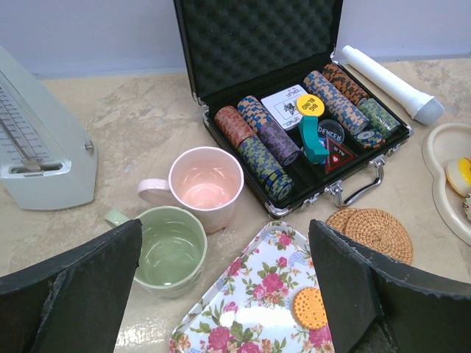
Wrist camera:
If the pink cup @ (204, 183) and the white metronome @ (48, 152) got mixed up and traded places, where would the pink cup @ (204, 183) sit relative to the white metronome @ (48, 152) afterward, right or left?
Left.
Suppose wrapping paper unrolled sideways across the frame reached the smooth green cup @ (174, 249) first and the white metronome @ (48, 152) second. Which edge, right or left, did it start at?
Right.
